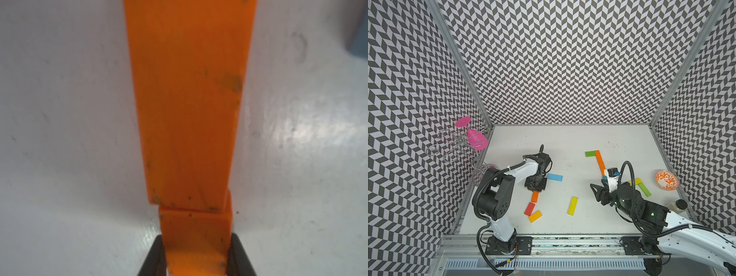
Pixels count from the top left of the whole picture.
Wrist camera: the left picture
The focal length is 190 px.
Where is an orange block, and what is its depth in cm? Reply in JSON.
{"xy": [196, 251], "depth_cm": 7.8}
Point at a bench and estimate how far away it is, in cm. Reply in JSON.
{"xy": [14, 127], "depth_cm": 7.8}
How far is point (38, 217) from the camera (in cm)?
10.6
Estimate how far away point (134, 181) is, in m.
0.09
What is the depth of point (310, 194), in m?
0.08
